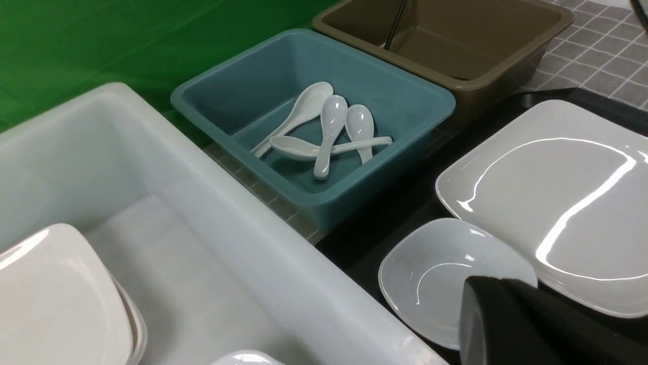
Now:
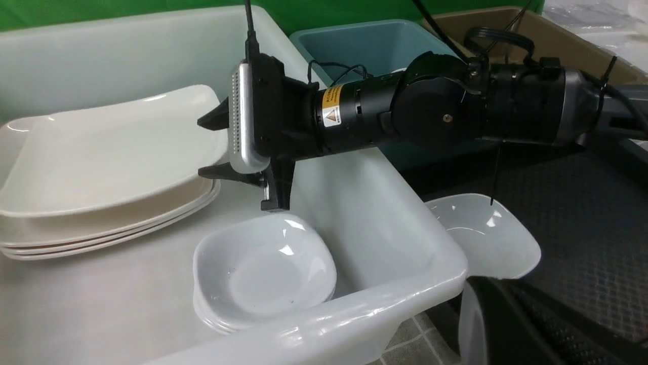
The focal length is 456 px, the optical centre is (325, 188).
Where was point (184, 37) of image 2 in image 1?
[39, 154]
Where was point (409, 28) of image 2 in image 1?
[301, 37]
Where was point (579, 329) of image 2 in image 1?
on the gripper
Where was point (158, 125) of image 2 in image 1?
[51, 267]
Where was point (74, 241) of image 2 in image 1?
out of view
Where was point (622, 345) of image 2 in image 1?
on the gripper
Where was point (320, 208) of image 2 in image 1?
[277, 310]
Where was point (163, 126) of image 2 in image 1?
[57, 268]
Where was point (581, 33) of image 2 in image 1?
out of view
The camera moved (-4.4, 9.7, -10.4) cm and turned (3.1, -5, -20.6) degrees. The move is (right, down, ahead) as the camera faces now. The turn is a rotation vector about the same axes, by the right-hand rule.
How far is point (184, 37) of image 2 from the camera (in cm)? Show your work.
In image 1: (39, 154)
Lens distortion: small
Without the rotation = (39, 154) rotated by (-3.1, 5, 20.6) degrees = (117, 93)
Disparity in x = 117 − 184 = -67 px
Pixels from centre = 117 − 325 = -208 px
Depth = (focal length × move right − pixels from centre × move ahead) / disparity = (456 × (-4.4) − (-208) × (-10.4)) / (-67) = (-2006.4 − 2163.2) / (-67) = -4169.6 / (-67) = 62.2 cm
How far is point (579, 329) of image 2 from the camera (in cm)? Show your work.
In image 1: it moves with the camera, so can't triangulate
Depth ≈ 8.5 cm
